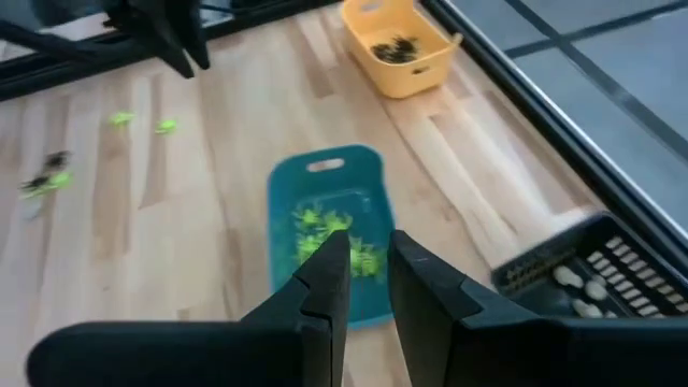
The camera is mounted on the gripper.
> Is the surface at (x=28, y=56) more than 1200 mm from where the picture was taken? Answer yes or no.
No.
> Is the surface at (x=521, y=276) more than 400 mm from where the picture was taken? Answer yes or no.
No.
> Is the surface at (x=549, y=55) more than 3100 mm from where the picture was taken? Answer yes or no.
No.
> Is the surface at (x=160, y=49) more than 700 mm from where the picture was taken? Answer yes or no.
No.
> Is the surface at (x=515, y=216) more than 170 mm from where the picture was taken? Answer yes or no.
Yes.
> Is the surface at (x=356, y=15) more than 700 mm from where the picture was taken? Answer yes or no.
No.
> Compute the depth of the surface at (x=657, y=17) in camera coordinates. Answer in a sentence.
Looking through the camera, the surface at (x=657, y=17) is about 1754 mm away.
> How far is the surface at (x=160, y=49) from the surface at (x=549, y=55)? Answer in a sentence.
The direct distance between the surface at (x=160, y=49) and the surface at (x=549, y=55) works out to 1882 mm.
